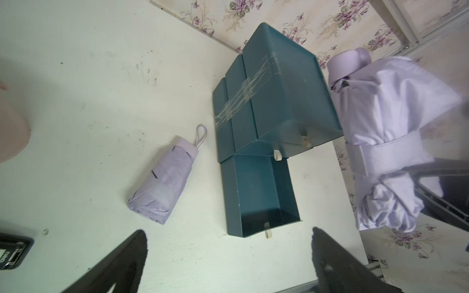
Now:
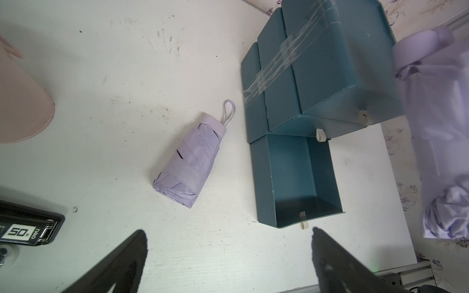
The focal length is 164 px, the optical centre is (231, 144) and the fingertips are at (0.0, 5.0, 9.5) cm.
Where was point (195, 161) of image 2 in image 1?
[169, 180]
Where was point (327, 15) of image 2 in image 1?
[272, 67]
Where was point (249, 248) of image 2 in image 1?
[219, 260]
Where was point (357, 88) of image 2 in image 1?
[295, 121]
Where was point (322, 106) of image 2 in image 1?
[273, 132]
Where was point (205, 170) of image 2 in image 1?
[178, 188]
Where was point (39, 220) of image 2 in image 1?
[9, 243]
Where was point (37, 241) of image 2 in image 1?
[6, 264]
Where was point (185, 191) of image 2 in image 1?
[158, 208]
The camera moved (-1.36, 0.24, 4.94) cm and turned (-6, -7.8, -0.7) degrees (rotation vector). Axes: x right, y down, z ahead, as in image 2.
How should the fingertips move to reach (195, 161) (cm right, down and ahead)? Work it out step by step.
In image 1: (169, 180)
Lens distortion: small
With the camera's turn undone = (169, 180) rotated by (6, 7.8, 0.7) degrees = (194, 161)
Disparity in x = 194 - 195 = -1 px, too small to triangulate
Depth by eye: about 27.9 cm
Right of the camera: about -6.1 cm
Down from the camera: about 2.7 cm
From the fingertips = (right, down, depth) - fingertips = (-6.1, 2.7, 27.9) - (0.0, 5.0, 9.5) = (-6.1, -2.3, 18.4) cm
Would the fingertips close on that exact spot? no
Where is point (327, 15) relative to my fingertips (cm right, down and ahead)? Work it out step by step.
In image 1: (272, 67)
Lens distortion: small
With the camera's turn undone = (272, 67) rotated by (6, 7.8, 0.7) degrees = (301, 41)
Disparity in x = 301 - 327 = -26 px
Pixels from centre = 301 - 231 = 70 px
Depth = (focal length * move right - pixels from centre * move ahead) / disparity = (164 * (-1.36) - 70 * 4.94) / (-26) = (-223.04 - 345.8) / (-26) = -568.84 / (-26) = 21.9 cm
Right of the camera: about 12.9 cm
Down from the camera: about -16.2 cm
From the fingertips = (right, down, depth) - fingertips = (12.9, -16.2, 21.9) - (0.0, 5.0, 9.5) = (12.9, -21.2, 12.4) cm
Would the fingertips close on that exact spot? no
